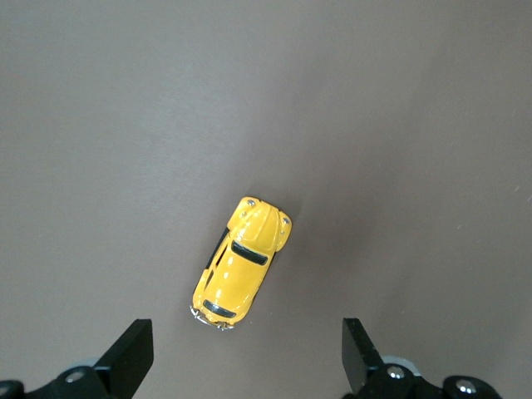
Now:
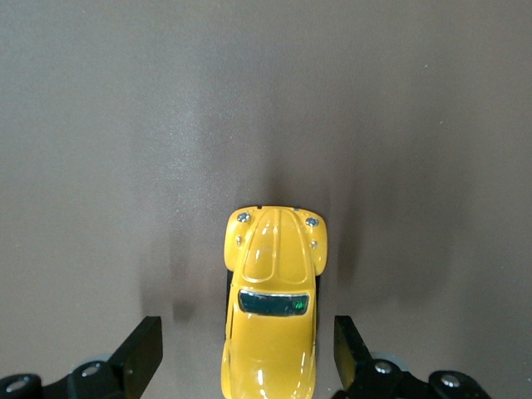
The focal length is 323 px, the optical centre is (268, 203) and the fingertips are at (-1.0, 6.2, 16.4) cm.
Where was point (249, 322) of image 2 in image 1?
[232, 258]
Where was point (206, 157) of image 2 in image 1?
[241, 160]
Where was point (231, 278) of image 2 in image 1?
[227, 232]
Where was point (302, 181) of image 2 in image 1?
[289, 196]
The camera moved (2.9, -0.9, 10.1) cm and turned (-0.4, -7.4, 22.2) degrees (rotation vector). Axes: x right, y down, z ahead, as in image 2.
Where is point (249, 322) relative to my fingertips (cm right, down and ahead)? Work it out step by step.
In image 1: (232, 258)
Lens distortion: small
With the camera's turn undone = (232, 258) rotated by (0.4, 7.4, -22.2) degrees = (296, 257)
Shift in y = 257 - 322 = -65 px
Pixels from centre = 257 - 203 = 54 px
Depth = (focal length * move down - pixels from centre * move ahead) / shift = (323 * (-0.9) - 54 * 10.1) / (-65) = (-290.7 - 545.4) / (-65) = -836.1 / (-65) = 12.9 cm
Right of the camera = (x - centre x) * depth / focal length = (249 - 268) * 12.9 / 323 = -0.8 cm
Down from the camera = (y - centre y) * depth / focal length = (322 - 203) * 12.9 / 323 = 4.8 cm
Offset = (right, down, depth) - fingertips = (-0.8, 4.8, 12.9) - (-1.0, 6.2, 16.4) = (0.2, -1.4, -3.5) cm
Between the fingers? maybe
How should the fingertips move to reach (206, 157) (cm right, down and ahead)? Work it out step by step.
In image 1: (241, 160)
Lens distortion: small
With the camera's turn undone = (241, 160) rotated by (0.4, 7.4, -22.2) degrees = (267, 163)
Shift in x = 267 - 206 = 61 px
Pixels from centre = 267 - 268 = -1 px
Depth = (focal length * move right - pixels from centre * move ahead) / shift = (323 * 2.9 - (-1) * 10.1) / 61 = (936.7 - (-10.1)) / 61 = 946.8 / 61 = 15.5 cm
Right of the camera = (x - centre x) * depth / focal length = (206 - 268) * 15.5 / 323 = -3.0 cm
Down from the camera = (y - centre y) * depth / focal length = (157 - 203) * 15.5 / 323 = -2.2 cm
Offset = (right, down, depth) - fingertips = (-3.0, -2.2, 15.5) - (-1.0, 6.2, 16.4) = (-2.0, -8.4, -0.9) cm
Between the fingers? no
